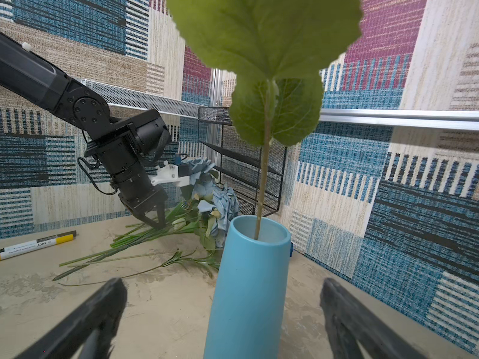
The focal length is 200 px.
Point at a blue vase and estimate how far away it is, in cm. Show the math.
Pixel: (244, 329)
Endpoints: (216, 285), (285, 294)
Apparent size = sqrt((285 - 216)^2 + (294 - 285)^2) = 70 px
Real size: about 7.7 cm
Depth = focal length * real size / apparent size = 200 * 7.7 / 70 = 22.0 cm
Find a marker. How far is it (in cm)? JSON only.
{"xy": [13, 251], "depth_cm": 45.9}
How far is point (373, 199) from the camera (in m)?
0.49
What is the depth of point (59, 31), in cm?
55.2
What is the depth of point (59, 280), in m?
0.41
